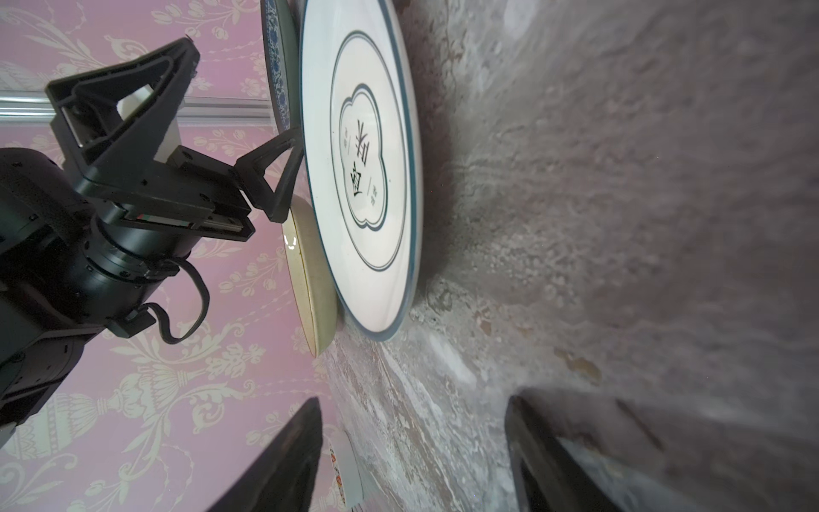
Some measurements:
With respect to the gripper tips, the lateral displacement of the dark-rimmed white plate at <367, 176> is 25mm to the left.
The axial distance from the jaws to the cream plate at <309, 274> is 156mm.
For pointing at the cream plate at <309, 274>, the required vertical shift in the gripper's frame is down.
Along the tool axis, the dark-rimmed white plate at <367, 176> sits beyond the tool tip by 99mm.
